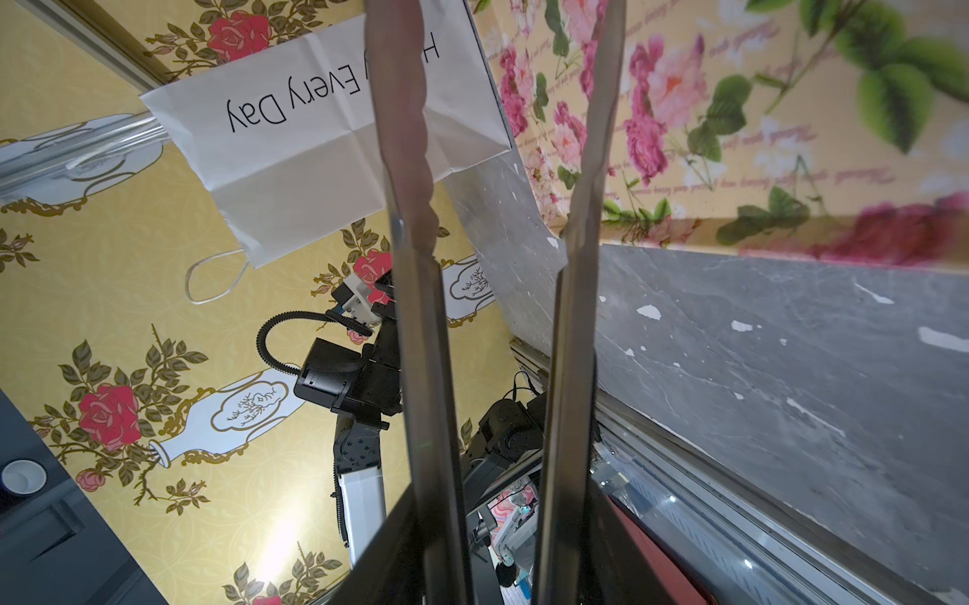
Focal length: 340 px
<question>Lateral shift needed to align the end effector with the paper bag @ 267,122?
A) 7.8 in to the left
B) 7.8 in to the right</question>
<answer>A)</answer>
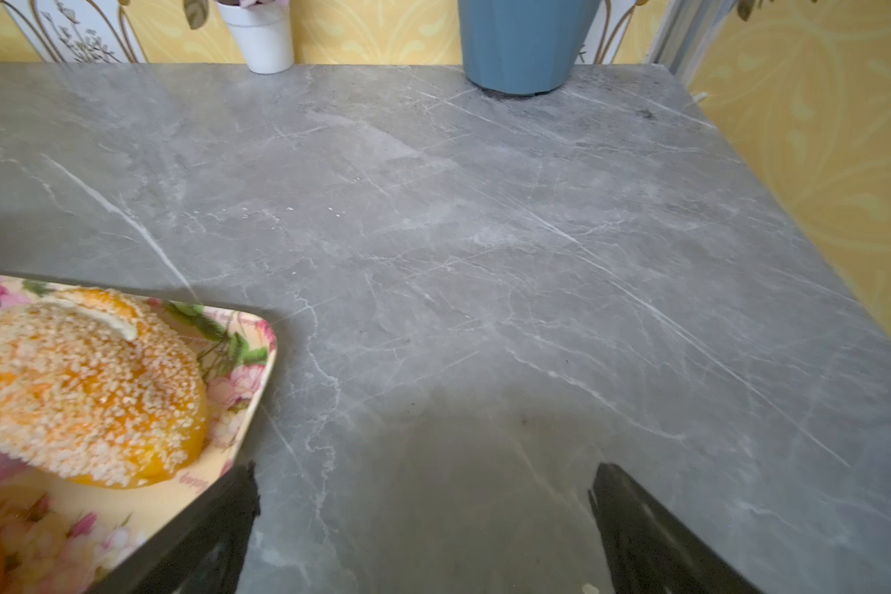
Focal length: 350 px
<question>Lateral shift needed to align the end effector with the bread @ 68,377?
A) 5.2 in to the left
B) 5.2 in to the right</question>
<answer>A)</answer>
